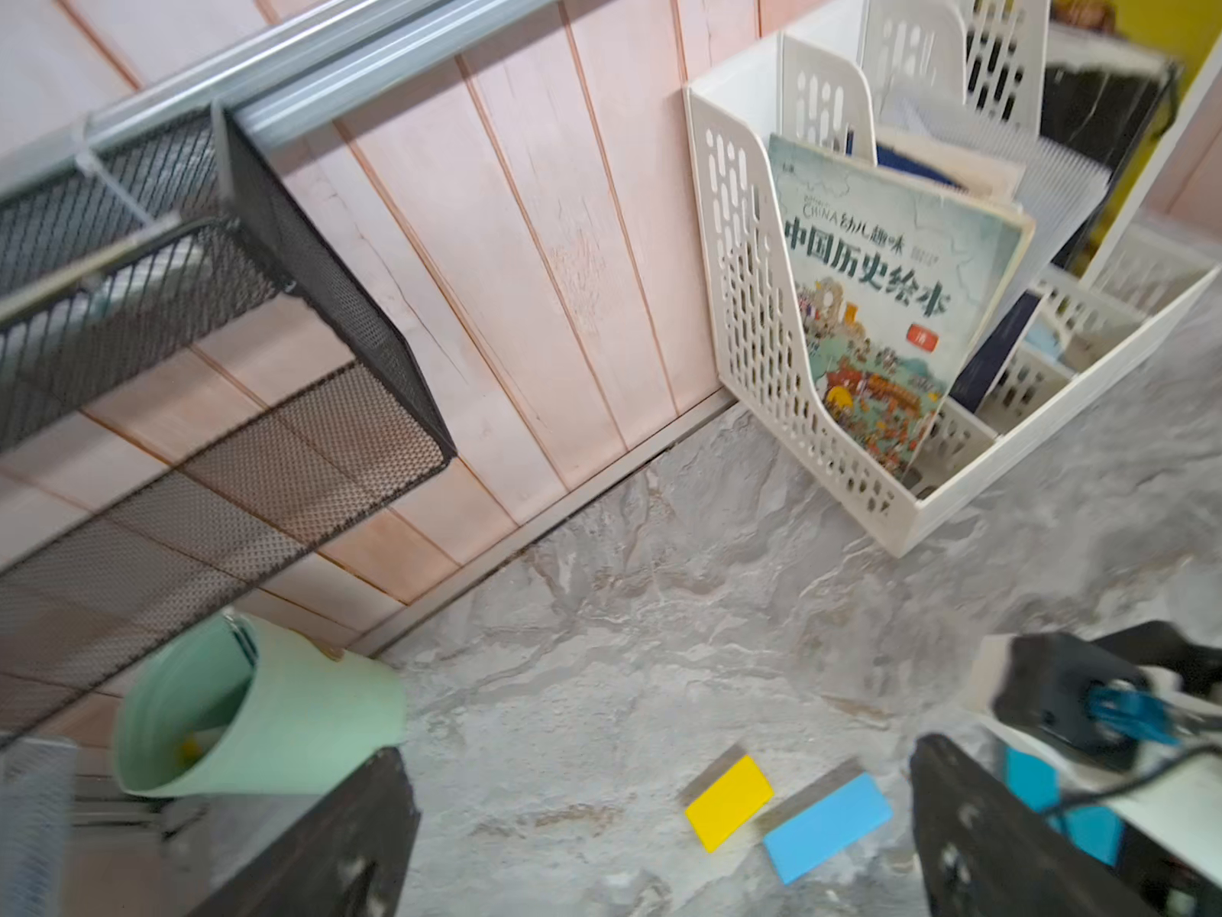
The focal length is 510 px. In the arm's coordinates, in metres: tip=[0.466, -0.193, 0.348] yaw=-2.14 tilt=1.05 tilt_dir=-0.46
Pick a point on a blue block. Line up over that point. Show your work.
Blue block: pixel (855, 807)
Going straight down, the gripper lands at: (751, 803)
Offset right in the picture ≈ 0.070 m
Offset up in the picture ≈ -0.003 m
Picture right, in the arm's axes = (cos(yaw), sin(yaw)) = (cos(-2.14), sin(-2.14)) = (-0.539, -0.842)
Picture up, in the arm's axes = (-sin(yaw), cos(yaw)) = (0.842, -0.539)
Move = offset right × picture right + offset up × picture up = 0.070 × (-0.539, -0.842) + (-0.003) × (0.842, -0.539) = (-0.040, -0.057) m
New position = tip + move = (0.466, -0.193) + (-0.040, -0.057) = (0.426, -0.250) m
Length of the move = √((-0.040)² + (-0.057)²) = 0.070 m
Lined up before moving (within 0.02 m)? 0.070 ≥ 0.02, so no
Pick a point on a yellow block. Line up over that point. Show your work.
Yellow block: pixel (738, 794)
Going straight down, the gripper lands at: (751, 803)
Offset right in the picture ≈ -0.010 m
Offset up in the picture ≈ 0.006 m
Picture right, in the arm's axes = (cos(yaw), sin(yaw)) = (cos(-2.14), sin(-2.14)) = (-0.539, -0.842)
Picture up, in the arm's axes = (-sin(yaw), cos(yaw)) = (0.842, -0.539)
Move = offset right × picture right + offset up × picture up = -0.010 × (-0.539, -0.842) + 0.006 × (0.842, -0.539) = (0.010, 0.005) m
New position = tip + move = (0.466, -0.193) + (0.010, 0.005) = (0.476, -0.188) m
Length of the move = √(0.010² + 0.005²) = 0.011 m
Lined up before moving (within 0.02 m)? 0.011 < 0.02, so yes
